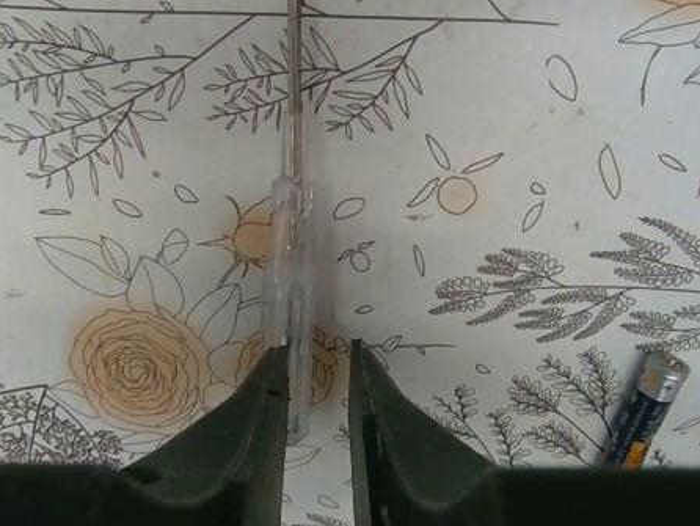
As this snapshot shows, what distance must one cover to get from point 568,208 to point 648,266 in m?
0.026

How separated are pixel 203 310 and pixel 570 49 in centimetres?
10.6

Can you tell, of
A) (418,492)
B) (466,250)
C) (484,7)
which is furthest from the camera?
(466,250)

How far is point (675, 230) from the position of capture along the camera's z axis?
14.8cm

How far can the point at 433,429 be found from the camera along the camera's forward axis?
3.71 inches

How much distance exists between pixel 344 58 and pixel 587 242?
7.2cm

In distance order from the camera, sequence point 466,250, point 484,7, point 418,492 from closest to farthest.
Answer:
point 418,492 < point 484,7 < point 466,250

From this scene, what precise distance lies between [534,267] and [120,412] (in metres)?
0.121

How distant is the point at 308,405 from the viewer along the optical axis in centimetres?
17.0

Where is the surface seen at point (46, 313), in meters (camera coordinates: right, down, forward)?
(-0.082, 0.014, 0.162)

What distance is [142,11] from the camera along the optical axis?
133mm

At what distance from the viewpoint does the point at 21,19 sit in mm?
134

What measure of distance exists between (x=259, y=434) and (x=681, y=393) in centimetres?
12.5

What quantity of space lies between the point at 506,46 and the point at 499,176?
28 mm

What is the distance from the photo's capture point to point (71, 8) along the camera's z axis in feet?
0.435

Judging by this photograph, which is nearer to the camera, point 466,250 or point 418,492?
point 418,492

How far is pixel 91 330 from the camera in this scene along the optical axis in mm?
164

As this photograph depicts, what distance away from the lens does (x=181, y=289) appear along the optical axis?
0.158 meters

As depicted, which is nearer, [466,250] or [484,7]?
[484,7]

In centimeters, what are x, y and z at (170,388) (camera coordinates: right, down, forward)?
(-5.1, 3.5, 17.0)

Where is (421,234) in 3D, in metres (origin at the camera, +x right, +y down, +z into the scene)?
(0.017, -0.007, 0.151)

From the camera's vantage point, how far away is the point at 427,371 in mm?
166

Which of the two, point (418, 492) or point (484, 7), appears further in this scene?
point (484, 7)
